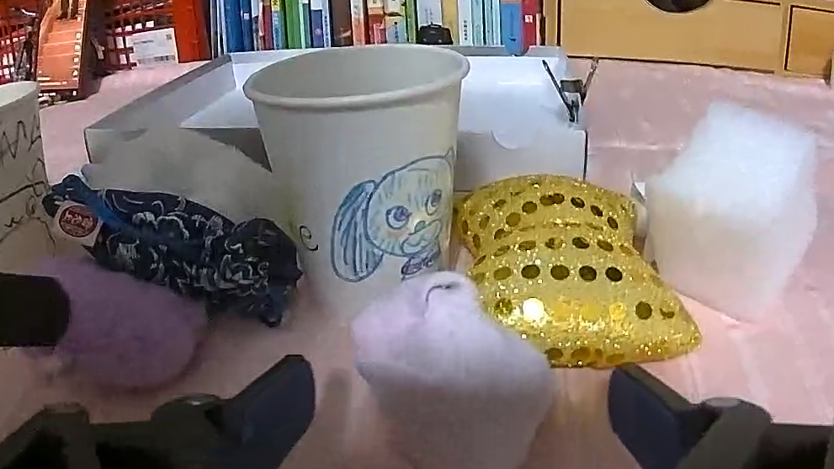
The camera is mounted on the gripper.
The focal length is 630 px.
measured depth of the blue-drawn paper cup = 7.5 inches
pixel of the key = Not visible
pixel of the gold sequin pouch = 566,269
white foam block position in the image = 730,203
